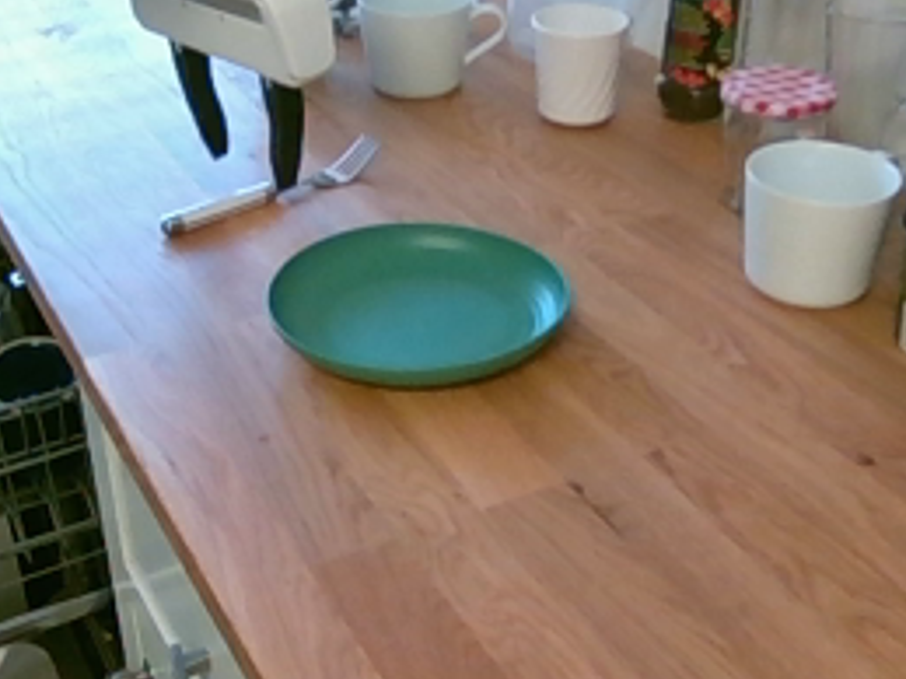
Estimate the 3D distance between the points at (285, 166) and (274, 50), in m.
0.106
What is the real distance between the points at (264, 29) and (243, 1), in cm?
2.7
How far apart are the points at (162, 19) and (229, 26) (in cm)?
9.1
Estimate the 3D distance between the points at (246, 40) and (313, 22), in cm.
5.7
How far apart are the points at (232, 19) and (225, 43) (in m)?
0.026
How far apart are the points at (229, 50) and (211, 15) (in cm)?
2.7
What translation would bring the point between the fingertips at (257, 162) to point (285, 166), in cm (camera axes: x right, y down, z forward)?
2.7, 1.0, -4.5
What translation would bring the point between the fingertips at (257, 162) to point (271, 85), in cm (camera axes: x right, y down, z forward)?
2.3, -3.9, -9.1
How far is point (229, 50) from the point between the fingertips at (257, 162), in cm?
10.8
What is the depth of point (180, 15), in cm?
97.5
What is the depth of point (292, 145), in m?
0.981
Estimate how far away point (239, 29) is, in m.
0.924
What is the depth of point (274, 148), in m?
0.979
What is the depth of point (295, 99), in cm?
95.9
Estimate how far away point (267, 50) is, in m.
0.910
